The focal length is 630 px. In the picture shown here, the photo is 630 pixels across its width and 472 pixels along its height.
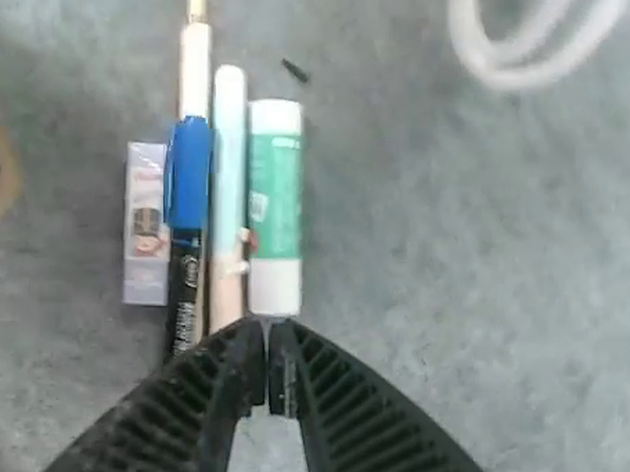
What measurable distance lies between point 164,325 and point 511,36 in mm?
182

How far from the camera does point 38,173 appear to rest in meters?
0.232

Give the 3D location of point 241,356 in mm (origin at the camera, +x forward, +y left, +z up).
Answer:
(121, 14, -23)

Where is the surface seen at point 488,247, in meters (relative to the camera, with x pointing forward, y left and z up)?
(0.264, -0.073, -0.005)

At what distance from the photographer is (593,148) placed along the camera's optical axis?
0.886 feet

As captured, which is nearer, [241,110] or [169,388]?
[169,388]

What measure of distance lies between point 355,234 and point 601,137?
114 mm

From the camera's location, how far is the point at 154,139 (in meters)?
0.239

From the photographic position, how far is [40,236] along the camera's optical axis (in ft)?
0.766

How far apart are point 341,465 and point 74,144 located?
0.181 meters

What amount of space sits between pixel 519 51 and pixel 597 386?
0.148 metres

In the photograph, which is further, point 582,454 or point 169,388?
point 582,454

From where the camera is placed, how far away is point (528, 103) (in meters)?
0.264

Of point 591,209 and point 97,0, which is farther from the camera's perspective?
point 591,209

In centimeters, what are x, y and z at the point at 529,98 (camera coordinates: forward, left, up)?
(26.4, -8.9, 5.7)

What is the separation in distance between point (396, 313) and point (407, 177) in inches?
2.20

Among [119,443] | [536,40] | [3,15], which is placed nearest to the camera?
[119,443]

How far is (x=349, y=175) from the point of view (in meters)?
0.253

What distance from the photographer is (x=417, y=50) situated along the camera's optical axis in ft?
0.837

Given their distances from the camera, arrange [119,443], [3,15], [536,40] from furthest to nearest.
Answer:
[536,40], [3,15], [119,443]

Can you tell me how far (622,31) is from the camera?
0.886 feet

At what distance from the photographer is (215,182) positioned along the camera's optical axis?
23.3cm

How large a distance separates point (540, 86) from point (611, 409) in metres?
0.144
